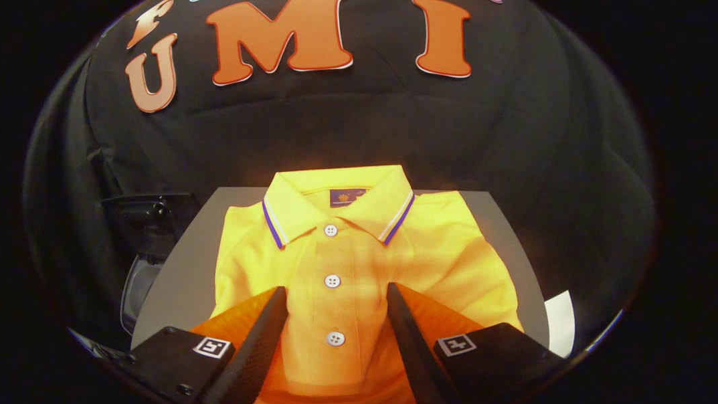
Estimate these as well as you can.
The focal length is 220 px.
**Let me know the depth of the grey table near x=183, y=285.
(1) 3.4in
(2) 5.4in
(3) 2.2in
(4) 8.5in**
2

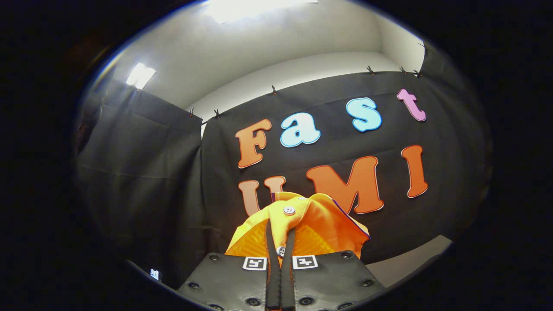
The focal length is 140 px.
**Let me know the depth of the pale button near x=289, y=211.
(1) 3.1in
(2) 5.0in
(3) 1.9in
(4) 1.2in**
2

